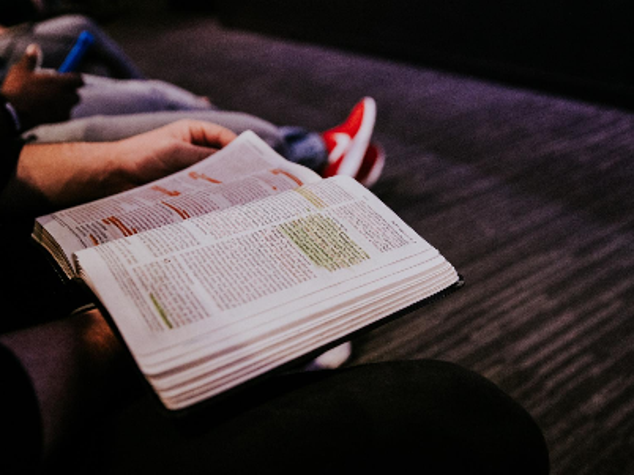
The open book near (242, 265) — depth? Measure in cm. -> 39.6 cm
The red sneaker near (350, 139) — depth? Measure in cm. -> 88.4 cm
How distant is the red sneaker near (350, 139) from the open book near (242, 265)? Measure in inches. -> 21.0 in
